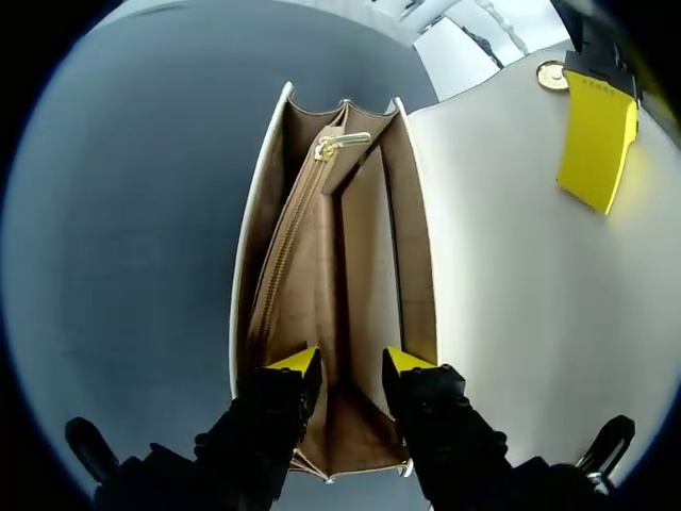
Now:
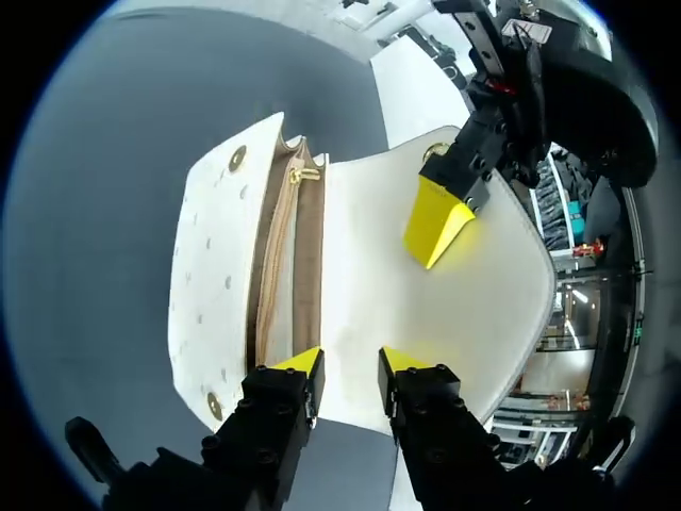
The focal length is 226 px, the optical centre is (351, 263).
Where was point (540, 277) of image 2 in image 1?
out of view
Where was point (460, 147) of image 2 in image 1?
moved
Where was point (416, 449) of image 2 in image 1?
on the gripper
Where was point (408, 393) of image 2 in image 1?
on the gripper
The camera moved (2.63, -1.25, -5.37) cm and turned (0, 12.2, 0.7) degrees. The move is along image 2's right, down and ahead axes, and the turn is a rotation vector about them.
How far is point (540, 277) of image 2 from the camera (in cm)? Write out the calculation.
Match in image 1: out of view, so can't triangulate
Estimated depth ~ 7.6 cm
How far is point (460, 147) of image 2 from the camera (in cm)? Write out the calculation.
Match in image 1: it moved, so can't triangulate
Estimated depth ~ 8.5 cm
